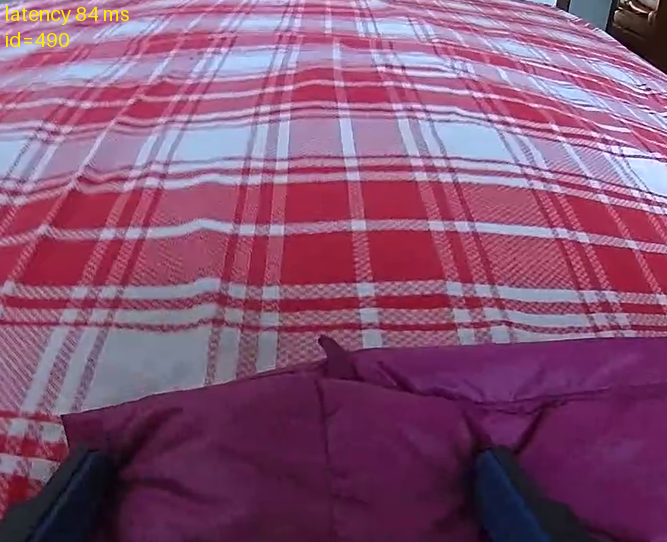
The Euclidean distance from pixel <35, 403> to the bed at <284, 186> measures 151 mm.
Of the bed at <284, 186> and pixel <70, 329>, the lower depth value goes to pixel <70, 329>.
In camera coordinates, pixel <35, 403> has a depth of 132 mm.
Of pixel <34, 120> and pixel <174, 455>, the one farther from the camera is pixel <34, 120>.
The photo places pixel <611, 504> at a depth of 109 mm.
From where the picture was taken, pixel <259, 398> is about 123 mm away.
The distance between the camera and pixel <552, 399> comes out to 137 mm.
